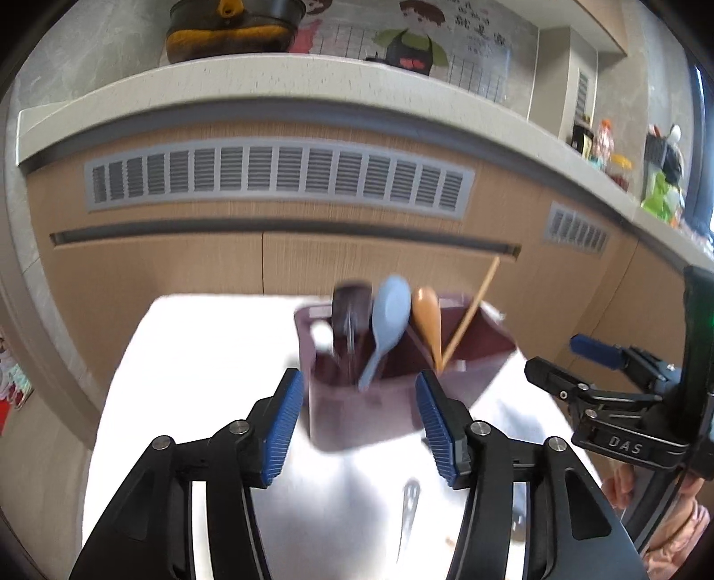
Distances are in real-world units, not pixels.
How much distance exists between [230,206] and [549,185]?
518mm

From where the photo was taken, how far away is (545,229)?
423 mm

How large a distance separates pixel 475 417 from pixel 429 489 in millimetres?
106

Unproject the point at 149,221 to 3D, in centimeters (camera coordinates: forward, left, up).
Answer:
(30.0, 30.1, 11.5)

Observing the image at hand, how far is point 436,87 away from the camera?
247 mm

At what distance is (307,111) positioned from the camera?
26.7 cm

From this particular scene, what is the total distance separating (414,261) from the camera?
419 mm

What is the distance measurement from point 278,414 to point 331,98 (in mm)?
311

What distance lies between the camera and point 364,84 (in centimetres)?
23.9

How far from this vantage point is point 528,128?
0.932ft

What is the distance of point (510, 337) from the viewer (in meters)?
0.231

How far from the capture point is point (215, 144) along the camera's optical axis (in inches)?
10.45

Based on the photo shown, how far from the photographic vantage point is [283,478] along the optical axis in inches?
7.53

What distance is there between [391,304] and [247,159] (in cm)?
25.0

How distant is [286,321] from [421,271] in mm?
225

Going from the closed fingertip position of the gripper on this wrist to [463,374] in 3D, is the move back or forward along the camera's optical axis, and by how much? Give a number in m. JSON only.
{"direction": "forward", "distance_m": 0.067}

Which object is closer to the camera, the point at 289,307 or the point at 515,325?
the point at 289,307

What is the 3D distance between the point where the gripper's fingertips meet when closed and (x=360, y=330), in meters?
0.095

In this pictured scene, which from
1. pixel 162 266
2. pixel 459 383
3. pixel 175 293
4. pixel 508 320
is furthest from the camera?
pixel 508 320

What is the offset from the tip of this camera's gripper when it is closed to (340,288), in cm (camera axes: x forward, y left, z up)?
(7.6, 1.3, 4.4)

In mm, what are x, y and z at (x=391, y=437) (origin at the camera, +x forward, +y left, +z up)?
(232, -31, -126)

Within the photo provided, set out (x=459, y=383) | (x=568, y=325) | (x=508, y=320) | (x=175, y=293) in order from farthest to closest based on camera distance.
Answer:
1. (x=568, y=325)
2. (x=508, y=320)
3. (x=175, y=293)
4. (x=459, y=383)

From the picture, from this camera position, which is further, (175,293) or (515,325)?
(515,325)

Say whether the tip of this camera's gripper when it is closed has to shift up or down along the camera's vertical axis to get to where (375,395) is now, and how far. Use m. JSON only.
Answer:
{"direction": "down", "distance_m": 0.027}

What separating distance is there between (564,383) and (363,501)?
0.588 ft

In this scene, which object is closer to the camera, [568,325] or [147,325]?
[147,325]

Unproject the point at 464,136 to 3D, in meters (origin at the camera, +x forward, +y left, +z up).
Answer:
(0.311, -0.149, 0.230)
